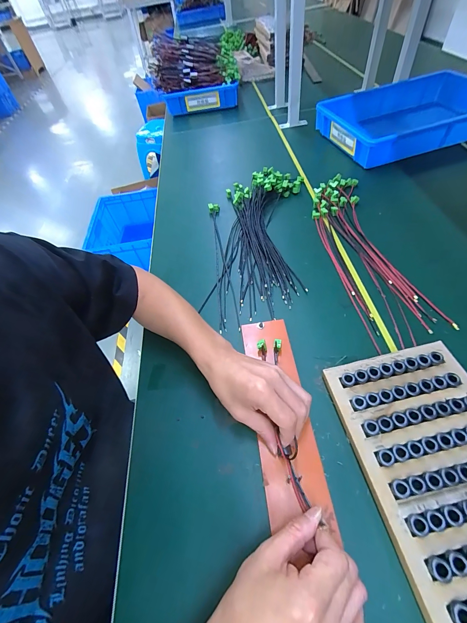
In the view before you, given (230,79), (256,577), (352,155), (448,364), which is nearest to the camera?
(256,577)

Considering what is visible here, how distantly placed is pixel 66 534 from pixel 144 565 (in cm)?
9.6

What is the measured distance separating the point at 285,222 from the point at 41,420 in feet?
1.79

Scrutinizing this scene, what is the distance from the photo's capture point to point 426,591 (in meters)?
0.25

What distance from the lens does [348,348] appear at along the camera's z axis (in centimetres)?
42.4

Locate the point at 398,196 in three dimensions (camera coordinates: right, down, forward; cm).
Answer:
(38.1, -26.7, 63.8)

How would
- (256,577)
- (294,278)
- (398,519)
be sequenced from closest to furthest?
(256,577)
(398,519)
(294,278)

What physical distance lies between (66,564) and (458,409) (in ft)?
1.52

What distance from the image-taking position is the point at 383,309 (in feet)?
1.51

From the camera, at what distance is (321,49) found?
4.086 ft

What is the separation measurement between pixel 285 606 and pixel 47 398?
27.0 cm

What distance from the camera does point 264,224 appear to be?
601 mm

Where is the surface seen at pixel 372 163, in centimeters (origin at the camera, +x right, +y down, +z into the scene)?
(33.6, -36.0, 66.8)

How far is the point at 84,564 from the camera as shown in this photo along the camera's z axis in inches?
11.62

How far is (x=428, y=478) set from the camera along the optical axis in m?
0.29

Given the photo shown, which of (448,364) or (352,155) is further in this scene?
(352,155)

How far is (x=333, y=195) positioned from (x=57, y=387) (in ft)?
2.08

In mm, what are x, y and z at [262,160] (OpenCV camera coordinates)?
(77, -392, 717)

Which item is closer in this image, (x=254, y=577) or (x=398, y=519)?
(x=254, y=577)

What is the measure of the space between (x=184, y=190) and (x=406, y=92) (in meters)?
0.70

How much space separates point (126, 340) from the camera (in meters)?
1.26

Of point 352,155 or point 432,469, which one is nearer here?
point 432,469

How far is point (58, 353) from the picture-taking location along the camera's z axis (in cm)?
30.3
